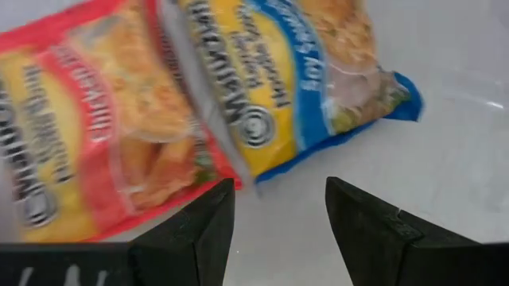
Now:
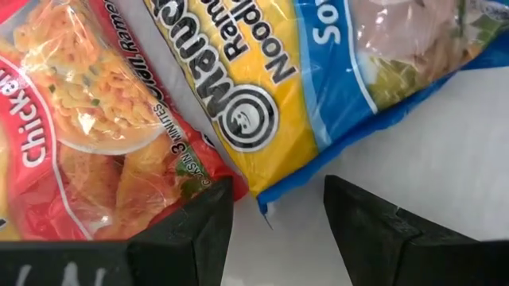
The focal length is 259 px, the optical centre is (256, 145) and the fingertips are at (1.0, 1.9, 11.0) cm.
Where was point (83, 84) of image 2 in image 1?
[141, 90]
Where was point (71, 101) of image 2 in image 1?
[132, 100]
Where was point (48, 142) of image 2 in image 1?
[111, 126]
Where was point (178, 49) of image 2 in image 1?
[213, 74]
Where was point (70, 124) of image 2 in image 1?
[129, 115]
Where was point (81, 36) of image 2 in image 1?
[142, 54]
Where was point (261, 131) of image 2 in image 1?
[263, 136]
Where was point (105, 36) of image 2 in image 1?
[157, 56]
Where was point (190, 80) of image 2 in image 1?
[218, 96]
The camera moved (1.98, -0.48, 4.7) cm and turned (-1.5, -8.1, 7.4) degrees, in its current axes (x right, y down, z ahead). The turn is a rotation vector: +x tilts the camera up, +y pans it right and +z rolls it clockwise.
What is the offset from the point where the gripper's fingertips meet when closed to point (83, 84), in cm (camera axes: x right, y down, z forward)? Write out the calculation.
Same point in image 1: (141, 90)
Lens distortion: small
Corrected for the turn = (141, 90) rotated by (1.5, 8.1, -7.4) degrees = (176, 98)
Shift in x = 176 - 83 = 93 px
Pixels from centre = 176 - 256 = -80 px
Depth = (focal length * move right - pixels from centre * move ahead) / shift = (259 * 1.98 - (-80) * 4.7) / 93 = (512.82 - (-376)) / 93 = 888.82 / 93 = 9.6 cm
Right of the camera = (x - centre x) * depth / focal length = (83 - 256) * 9.6 / 259 = -6.4 cm
Down from the camera = (y - centre y) * depth / focal length = (84 - 145) * 9.6 / 259 = -2.3 cm
Offset = (right, down, depth) - fingertips = (-6.4, -2.3, 9.6) - (1.0, 1.9, 11.0) = (-7.4, -4.2, -1.4) cm
Between the fingers? no
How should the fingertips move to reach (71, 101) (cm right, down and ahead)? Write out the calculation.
Same point in image 1: (132, 100)
Lens distortion: small
Corrected for the turn = (132, 100) rotated by (1.5, 8.1, -7.4) degrees = (169, 109)
Shift in x = 169 - 71 = 98 px
Pixels from centre = 169 - 256 = -87 px
Depth = (focal length * move right - pixels from centre * move ahead) / shift = (259 * 1.98 - (-87) * 4.7) / 98 = (512.82 - (-408.9)) / 98 = 921.72 / 98 = 9.4 cm
Right of the camera = (x - centre x) * depth / focal length = (71 - 256) * 9.4 / 259 = -6.7 cm
Down from the camera = (y - centre y) * depth / focal length = (101 - 145) * 9.4 / 259 = -1.6 cm
Offset = (right, down, depth) - fingertips = (-6.7, -1.6, 9.4) - (1.0, 1.9, 11.0) = (-7.7, -3.5, -1.6) cm
Between the fingers? no
